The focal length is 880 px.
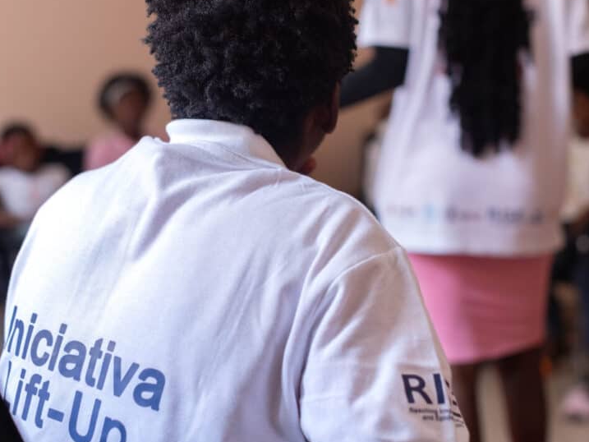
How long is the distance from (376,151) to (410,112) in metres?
0.93

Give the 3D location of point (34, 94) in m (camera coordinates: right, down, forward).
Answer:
(-1.34, -0.65, 4.47)

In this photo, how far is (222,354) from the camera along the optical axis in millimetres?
673

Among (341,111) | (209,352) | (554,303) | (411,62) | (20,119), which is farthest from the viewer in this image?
(20,119)

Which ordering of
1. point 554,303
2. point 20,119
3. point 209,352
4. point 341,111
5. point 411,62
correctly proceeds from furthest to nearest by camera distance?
point 20,119 → point 554,303 → point 411,62 → point 341,111 → point 209,352

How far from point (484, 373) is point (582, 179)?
0.91 metres

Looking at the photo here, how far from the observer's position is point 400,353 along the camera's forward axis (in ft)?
2.18

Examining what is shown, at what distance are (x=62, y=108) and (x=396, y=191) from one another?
3.33 m

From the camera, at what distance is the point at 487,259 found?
1.61m

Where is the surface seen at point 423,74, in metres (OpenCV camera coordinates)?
(0.22, -0.25, 1.54)

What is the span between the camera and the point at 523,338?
1.68 meters

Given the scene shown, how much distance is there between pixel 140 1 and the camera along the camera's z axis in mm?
976

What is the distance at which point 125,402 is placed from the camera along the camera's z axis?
26.9 inches

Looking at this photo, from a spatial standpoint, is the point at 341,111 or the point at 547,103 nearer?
the point at 341,111

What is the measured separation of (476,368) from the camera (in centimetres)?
168

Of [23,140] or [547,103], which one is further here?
[23,140]

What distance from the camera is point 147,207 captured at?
717 millimetres

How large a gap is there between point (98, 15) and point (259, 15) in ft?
6.22

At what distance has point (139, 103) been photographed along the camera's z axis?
142 inches

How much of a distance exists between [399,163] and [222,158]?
2.90 feet

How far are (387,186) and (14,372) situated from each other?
972mm

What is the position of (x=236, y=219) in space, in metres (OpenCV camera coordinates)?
(-0.05, 0.00, 0.69)

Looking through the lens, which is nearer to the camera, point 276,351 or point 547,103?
point 276,351
